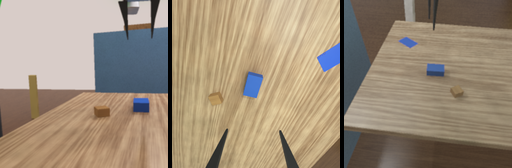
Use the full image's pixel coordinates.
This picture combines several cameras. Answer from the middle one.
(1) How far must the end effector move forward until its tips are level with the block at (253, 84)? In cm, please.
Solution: 18
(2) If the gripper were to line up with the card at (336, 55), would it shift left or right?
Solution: right
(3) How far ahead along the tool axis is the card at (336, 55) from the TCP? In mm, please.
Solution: 203
